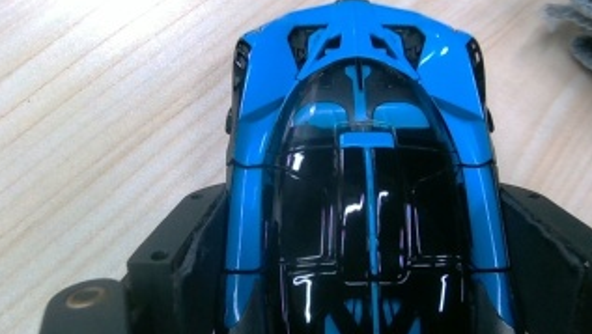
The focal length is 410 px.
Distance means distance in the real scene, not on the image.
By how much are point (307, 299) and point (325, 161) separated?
0.027m

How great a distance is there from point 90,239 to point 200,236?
60 mm

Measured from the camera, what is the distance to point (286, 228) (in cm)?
7.6

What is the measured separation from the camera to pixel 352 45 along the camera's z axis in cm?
9.9

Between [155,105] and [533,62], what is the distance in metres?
0.128

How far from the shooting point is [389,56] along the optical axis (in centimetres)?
9.7

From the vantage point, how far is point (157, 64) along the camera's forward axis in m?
0.139

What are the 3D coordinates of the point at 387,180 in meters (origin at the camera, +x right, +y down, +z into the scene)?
(0.018, 0.003, 0.077)

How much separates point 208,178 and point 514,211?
8.3cm

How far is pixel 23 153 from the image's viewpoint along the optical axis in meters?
0.127

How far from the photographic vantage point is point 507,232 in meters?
0.079

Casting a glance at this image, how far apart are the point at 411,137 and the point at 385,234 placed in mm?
23

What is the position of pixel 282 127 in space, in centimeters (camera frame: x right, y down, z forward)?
(-0.3, -0.8, 8.8)

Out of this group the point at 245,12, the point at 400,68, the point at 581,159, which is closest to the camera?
the point at 400,68

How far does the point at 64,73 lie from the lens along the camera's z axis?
139 mm

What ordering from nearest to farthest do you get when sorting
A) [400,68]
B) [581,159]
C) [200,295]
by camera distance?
[200,295]
[400,68]
[581,159]

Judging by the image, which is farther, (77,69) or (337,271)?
(77,69)

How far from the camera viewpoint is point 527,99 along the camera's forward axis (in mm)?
131

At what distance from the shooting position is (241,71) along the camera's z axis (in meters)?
0.098

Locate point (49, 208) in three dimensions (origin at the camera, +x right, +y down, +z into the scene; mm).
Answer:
(-71, 12, 120)

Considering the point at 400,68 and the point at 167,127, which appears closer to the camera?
the point at 400,68

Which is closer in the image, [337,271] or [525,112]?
[337,271]

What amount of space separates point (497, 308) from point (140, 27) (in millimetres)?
139
